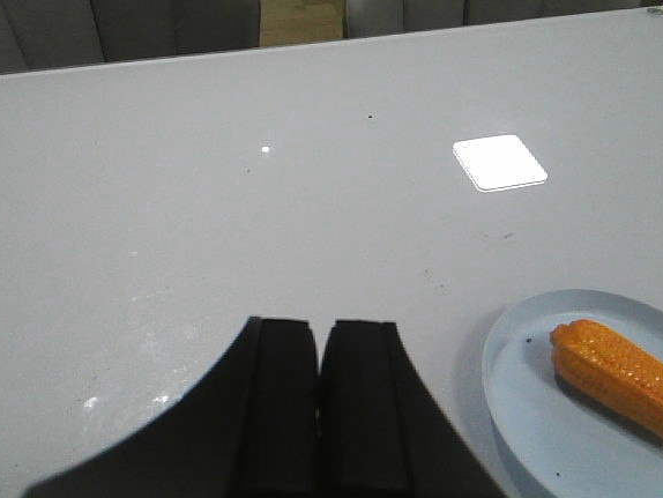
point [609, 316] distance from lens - 45.9 cm
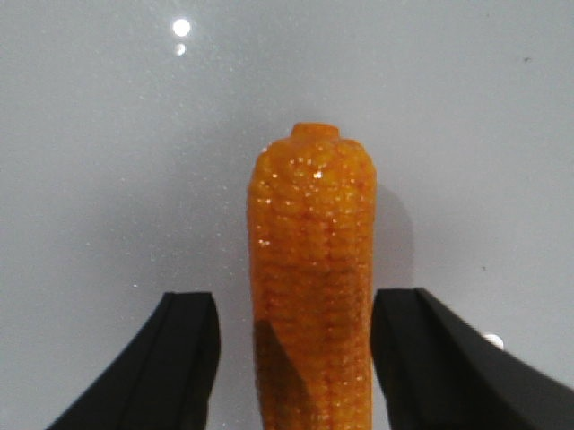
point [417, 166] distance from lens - 18.0 cm
